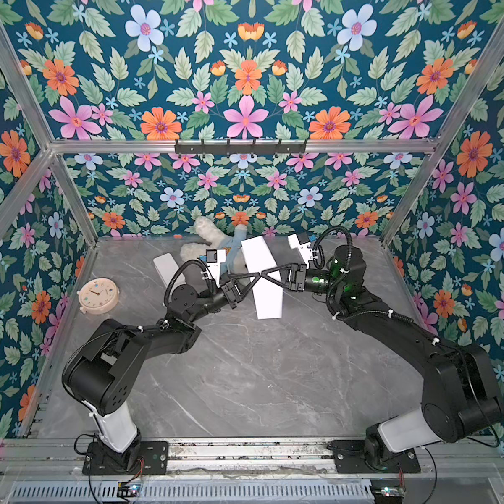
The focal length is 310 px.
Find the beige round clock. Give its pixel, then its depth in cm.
(97, 295), 102.3 cm
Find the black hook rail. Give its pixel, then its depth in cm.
(203, 148), 93.5 cm
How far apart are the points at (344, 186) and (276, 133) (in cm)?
32.8
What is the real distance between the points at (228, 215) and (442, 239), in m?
0.708
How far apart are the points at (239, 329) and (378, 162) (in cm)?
71.1
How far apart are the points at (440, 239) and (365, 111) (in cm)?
46.1
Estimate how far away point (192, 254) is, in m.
1.099
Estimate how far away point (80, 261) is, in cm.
119.7
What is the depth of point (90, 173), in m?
1.036
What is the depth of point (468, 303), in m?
0.866
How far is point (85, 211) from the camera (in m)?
1.154
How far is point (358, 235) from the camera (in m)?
1.260
